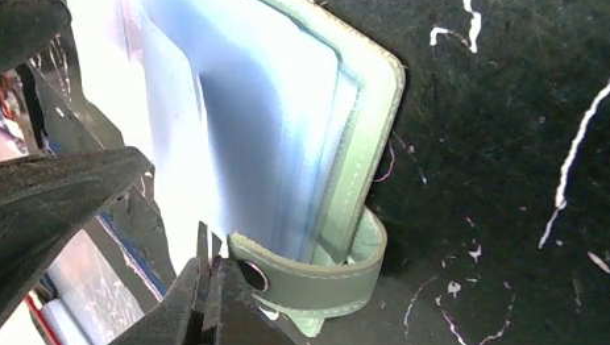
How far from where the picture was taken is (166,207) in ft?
0.754

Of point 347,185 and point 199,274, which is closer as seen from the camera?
point 199,274

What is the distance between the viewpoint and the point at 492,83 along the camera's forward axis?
10.7 centimetres

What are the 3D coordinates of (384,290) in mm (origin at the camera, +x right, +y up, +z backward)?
(21, -32, -155)

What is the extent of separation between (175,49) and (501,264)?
0.116 m

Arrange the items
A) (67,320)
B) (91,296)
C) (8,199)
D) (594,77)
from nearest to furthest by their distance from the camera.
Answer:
1. (594,77)
2. (8,199)
3. (91,296)
4. (67,320)

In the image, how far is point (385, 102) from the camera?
125mm

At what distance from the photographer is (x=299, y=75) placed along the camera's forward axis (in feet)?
0.466

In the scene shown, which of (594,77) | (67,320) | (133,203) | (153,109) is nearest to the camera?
(594,77)

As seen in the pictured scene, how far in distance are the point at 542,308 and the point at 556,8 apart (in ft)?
0.191

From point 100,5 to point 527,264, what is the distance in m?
0.179

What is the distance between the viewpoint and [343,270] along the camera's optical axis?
14.0cm

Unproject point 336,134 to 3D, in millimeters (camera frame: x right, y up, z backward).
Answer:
(7, 9, -141)

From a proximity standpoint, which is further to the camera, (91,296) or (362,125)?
(91,296)

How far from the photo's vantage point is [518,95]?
104 mm

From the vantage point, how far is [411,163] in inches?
5.10

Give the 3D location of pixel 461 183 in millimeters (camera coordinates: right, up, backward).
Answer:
(32, -2, -121)

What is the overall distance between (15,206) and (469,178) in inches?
3.87

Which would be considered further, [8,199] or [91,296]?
[91,296]

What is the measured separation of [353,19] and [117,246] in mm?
268

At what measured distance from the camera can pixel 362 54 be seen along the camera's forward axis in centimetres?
12.5

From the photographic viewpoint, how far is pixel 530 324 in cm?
12.2

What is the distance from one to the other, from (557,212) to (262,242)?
0.097m
